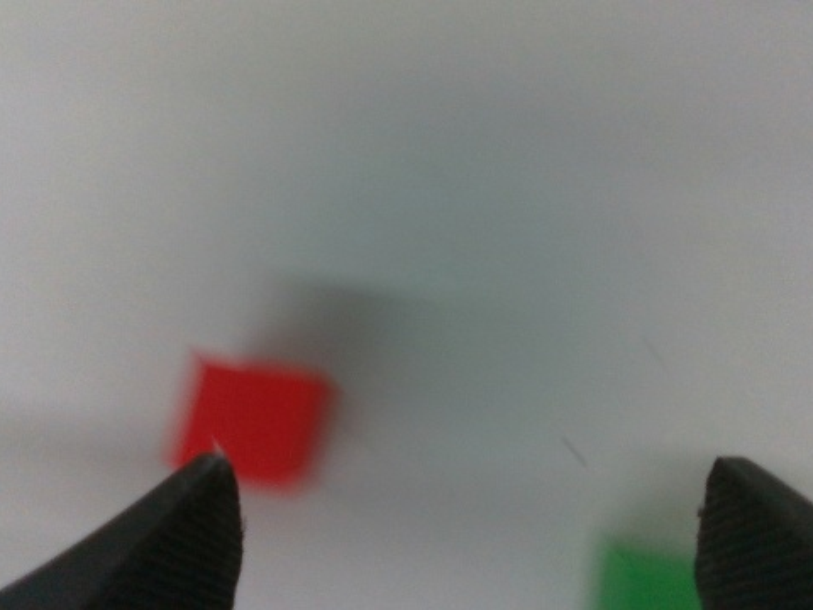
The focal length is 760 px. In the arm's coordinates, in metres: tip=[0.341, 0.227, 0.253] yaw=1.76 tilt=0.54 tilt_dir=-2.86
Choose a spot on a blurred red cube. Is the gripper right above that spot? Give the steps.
Blurred red cube: pixel (253, 417)
Going straight down, the gripper lands at: (473, 464)
Error right in the image ≈ -0.084 m
Error up in the image ≈ 0.019 m
Image right, in the arm's axes = (cos(yaw), sin(yaw)) = (cos(1.76), sin(1.76)) = (-0.188, 0.982)
Image up, in the arm's axes = (-sin(yaw), cos(yaw)) = (-0.982, -0.188)
Move = error right * image right + error up * image up = -0.084 * (-0.188, 0.982) + 0.019 * (-0.982, -0.188) = (-0.003, -0.086) m
New position = tip + move = (0.341, 0.227) + (-0.003, -0.086) = (0.338, 0.141) m
Length of the move = sqrt((-0.003)^2 + (-0.086)^2) = 0.086 m
Lined up (within 0.02 m)? 0.086 >= 0.02, so no
